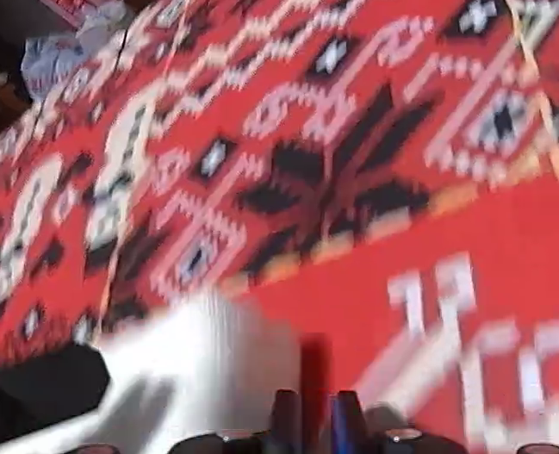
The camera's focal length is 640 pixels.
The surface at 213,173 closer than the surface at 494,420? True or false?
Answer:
False.
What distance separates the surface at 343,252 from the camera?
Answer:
21.1 cm.
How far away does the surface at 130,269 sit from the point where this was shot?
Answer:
30.7 cm.
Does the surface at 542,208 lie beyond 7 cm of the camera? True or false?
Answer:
True.
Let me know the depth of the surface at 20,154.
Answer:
55.9 cm.
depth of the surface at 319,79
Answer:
27.6 cm.
